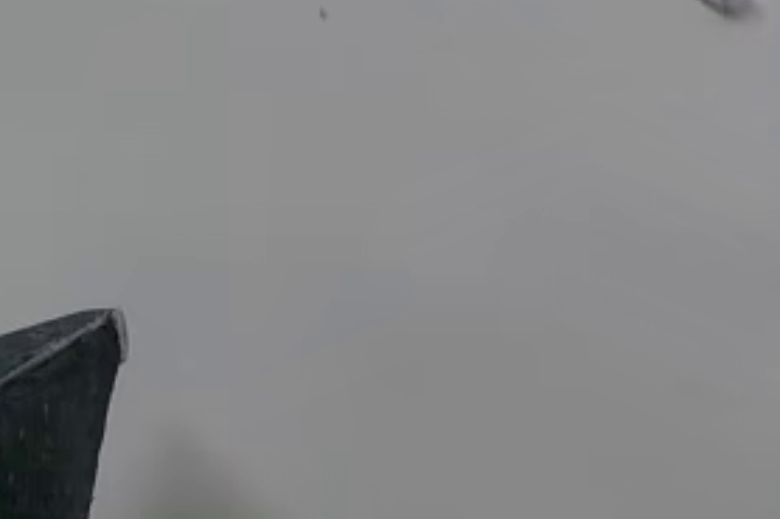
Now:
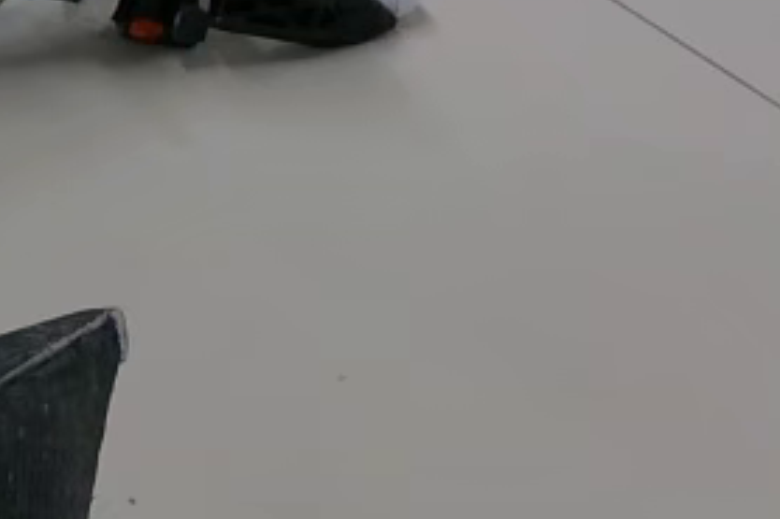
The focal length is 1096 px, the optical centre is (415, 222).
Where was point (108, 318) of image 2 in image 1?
on the gripper
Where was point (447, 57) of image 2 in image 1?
out of view
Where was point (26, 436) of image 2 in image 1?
on the gripper
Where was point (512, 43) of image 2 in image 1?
out of view
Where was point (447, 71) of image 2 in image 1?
out of view
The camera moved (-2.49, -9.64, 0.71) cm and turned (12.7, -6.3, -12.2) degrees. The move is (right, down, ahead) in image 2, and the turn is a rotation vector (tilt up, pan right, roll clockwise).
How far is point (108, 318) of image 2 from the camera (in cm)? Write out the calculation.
In image 1: it moves with the camera, so can't triangulate
Estimated depth ~ 10.0 cm
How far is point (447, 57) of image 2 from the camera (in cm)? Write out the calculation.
In image 1: out of view, so can't triangulate
Estimated depth ~ 41.9 cm
